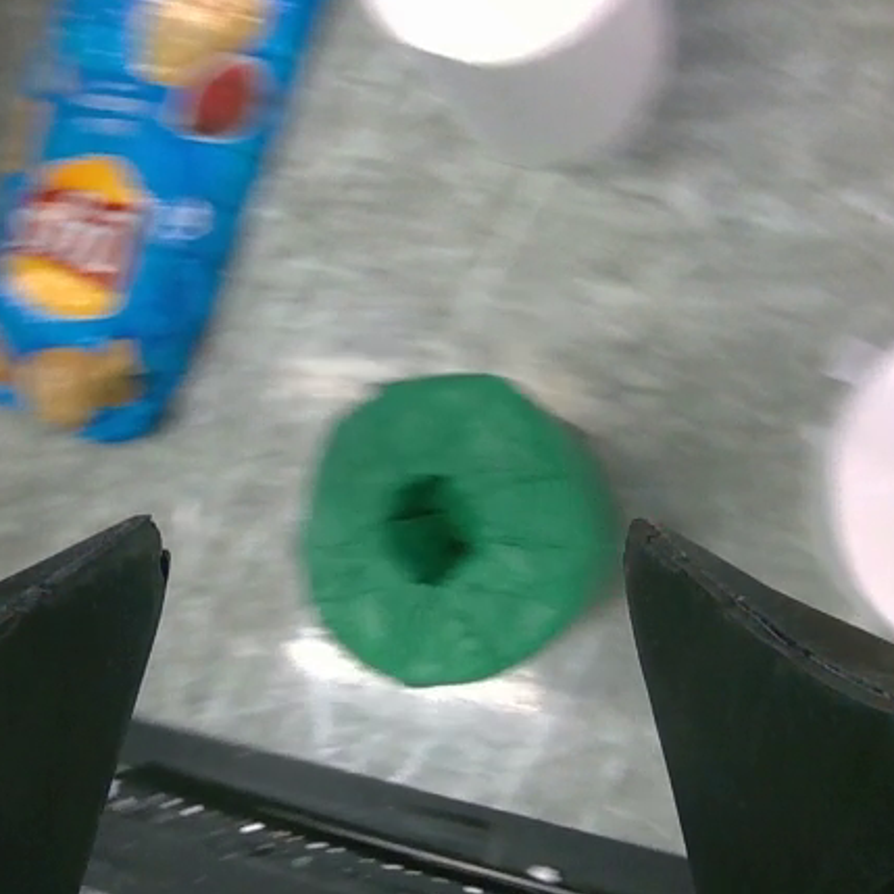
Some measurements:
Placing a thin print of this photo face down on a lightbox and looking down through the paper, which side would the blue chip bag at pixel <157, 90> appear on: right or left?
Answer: right
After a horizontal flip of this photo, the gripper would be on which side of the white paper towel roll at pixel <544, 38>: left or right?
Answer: right
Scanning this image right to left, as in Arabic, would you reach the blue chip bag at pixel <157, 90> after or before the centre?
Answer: after
